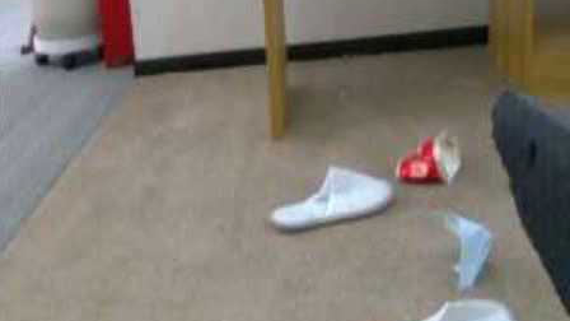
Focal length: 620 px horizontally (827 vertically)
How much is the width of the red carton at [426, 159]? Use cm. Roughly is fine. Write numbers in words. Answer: Eleven centimetres
